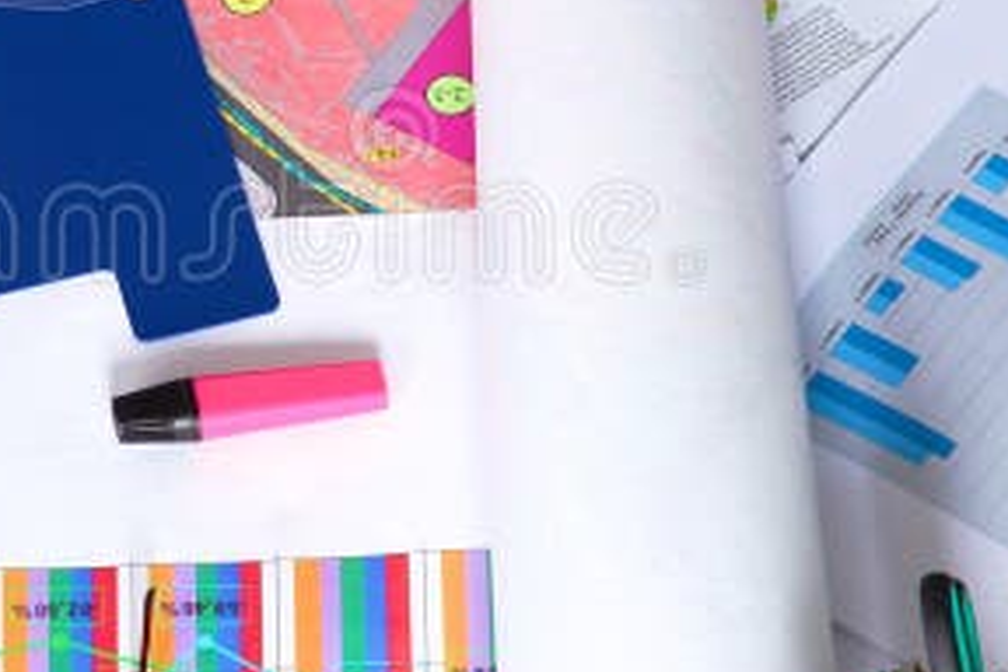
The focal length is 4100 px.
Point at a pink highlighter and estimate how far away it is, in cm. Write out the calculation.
Position in the image: (250, 400)
Endpoints: (117, 421), (386, 383)
Size in the image = √((386 − 117)² + (421 − 383)²) = 272 px
Actual size ≈ 10.0 cm
Depth = focal length × actual size / size in the image = 4100 × 10.0 / 272 = 150.7 cm
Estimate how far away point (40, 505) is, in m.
1.50
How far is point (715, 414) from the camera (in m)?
1.44
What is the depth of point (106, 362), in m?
1.53
